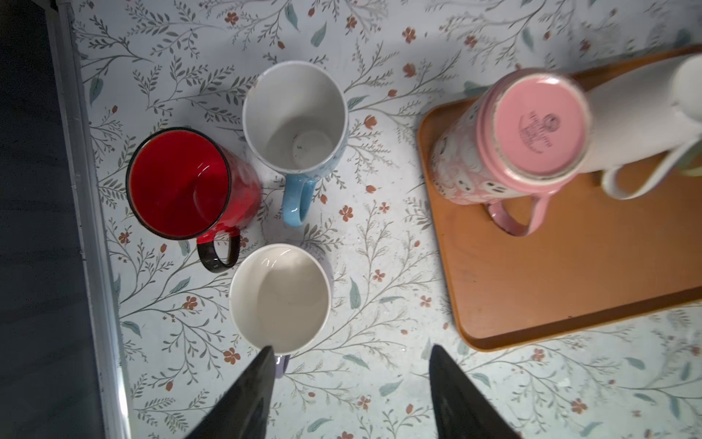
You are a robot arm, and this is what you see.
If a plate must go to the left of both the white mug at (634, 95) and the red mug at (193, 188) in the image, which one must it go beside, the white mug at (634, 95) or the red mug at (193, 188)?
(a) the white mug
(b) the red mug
b

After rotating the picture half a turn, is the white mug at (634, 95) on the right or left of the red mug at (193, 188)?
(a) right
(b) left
b

